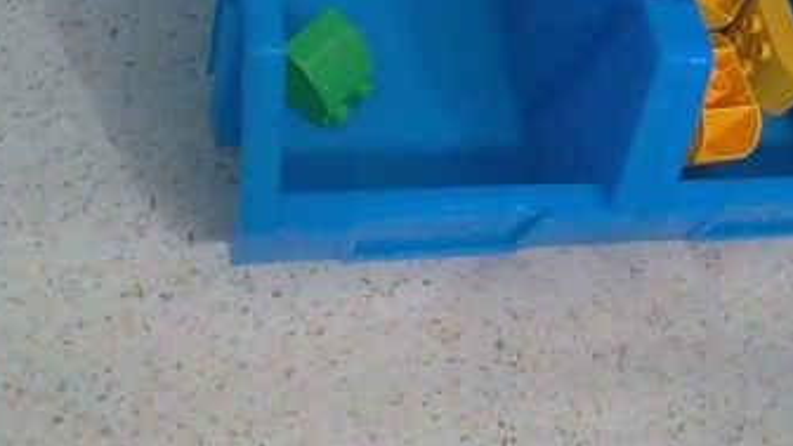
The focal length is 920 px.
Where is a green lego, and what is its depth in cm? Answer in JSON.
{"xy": [331, 64], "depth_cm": 37.3}
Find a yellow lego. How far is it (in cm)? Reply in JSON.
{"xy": [768, 31], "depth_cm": 45.4}
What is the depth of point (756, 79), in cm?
46.5
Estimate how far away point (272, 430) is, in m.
0.334
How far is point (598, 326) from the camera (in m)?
0.394
